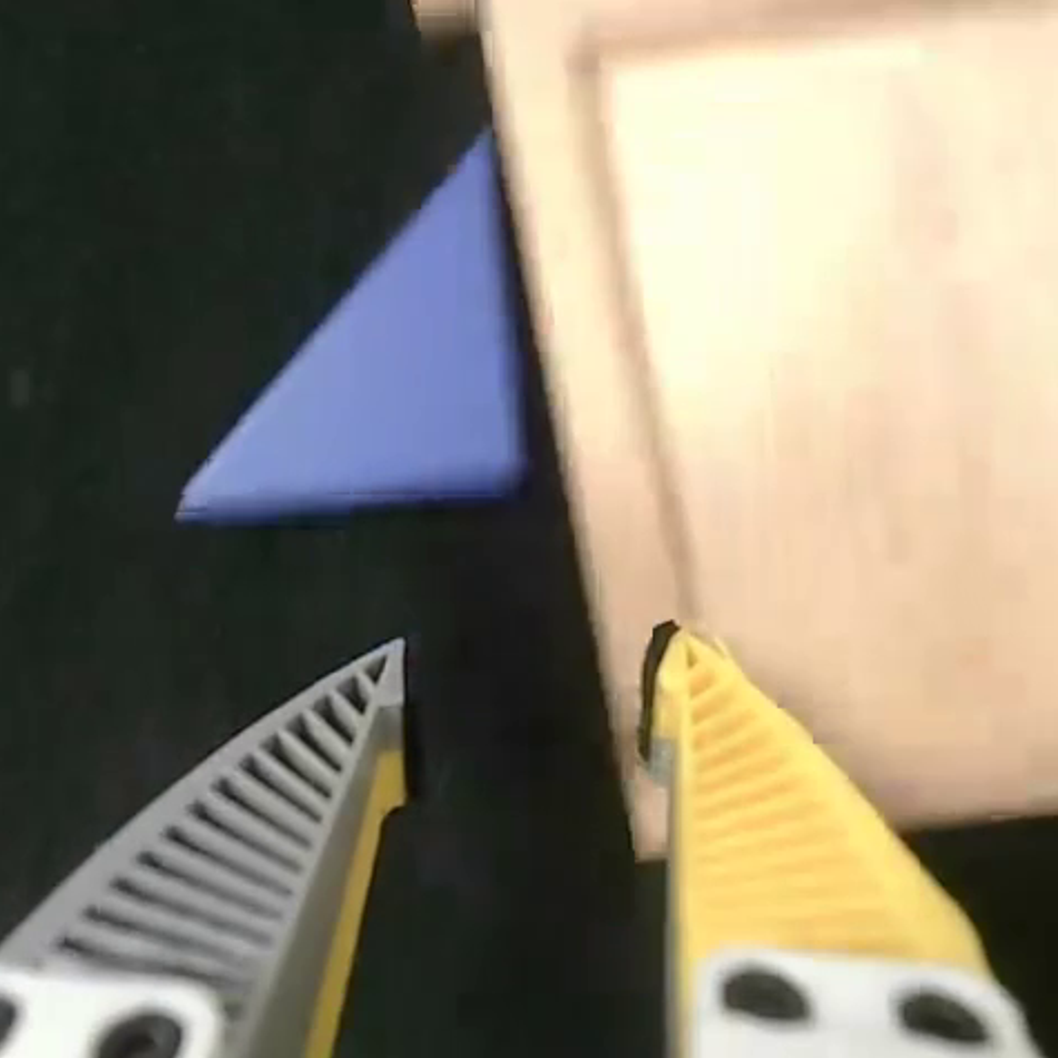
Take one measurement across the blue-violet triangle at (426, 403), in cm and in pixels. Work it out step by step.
True size ≈ 3.4 cm
Edge pixels: (326, 319), (520, 482)
Apparent size = sqrt((520 - 326)^2 + (482 - 319)^2) = 253 px
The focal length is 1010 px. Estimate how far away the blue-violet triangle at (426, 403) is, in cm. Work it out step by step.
Distance from the camera = focal length * true size / apparent size = 1010 * 3.4 / 253 = 13.6 cm
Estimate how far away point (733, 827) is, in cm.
9.5
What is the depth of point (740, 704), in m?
0.11
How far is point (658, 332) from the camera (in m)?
0.14
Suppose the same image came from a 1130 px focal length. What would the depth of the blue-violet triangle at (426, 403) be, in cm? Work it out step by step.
Distance from the camera = focal length * true size / apparent size = 1130 * 3.4 / 253 = 15.2 cm
